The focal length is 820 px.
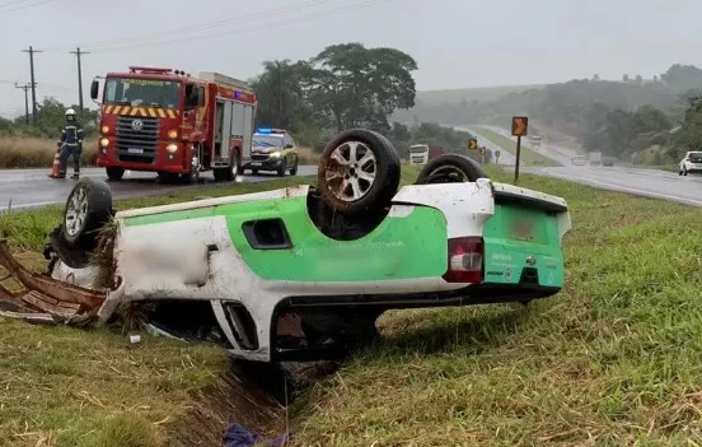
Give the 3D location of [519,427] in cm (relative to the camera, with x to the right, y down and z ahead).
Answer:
(70, 85, 344)

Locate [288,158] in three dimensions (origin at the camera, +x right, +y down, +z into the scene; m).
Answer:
(-2.33, -2.38, 29.93)

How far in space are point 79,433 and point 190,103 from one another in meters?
15.3

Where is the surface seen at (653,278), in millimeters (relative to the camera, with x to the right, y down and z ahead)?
(1913, 350, 5363)

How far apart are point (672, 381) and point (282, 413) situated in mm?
2580

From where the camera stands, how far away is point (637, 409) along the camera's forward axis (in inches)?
135

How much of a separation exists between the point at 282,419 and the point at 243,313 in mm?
725

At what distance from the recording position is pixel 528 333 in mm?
4920

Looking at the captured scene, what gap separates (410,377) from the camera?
14.9 feet

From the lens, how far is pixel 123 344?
5312 millimetres

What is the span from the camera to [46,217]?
30.7 ft

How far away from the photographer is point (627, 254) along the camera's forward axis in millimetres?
6730

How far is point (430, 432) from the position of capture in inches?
140

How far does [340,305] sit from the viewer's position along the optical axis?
4.82 meters

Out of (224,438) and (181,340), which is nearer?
(224,438)

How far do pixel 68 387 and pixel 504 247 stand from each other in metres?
2.49

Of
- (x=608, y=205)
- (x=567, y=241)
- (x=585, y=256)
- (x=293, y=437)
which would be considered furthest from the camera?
(x=608, y=205)

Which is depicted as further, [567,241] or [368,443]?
[567,241]

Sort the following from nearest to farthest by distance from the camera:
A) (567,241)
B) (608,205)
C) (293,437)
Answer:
1. (293,437)
2. (567,241)
3. (608,205)

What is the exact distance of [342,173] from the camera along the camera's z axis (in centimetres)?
491

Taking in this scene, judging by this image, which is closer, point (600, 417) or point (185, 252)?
point (600, 417)

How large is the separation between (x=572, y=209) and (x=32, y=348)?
416 inches

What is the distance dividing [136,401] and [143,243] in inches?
60.2
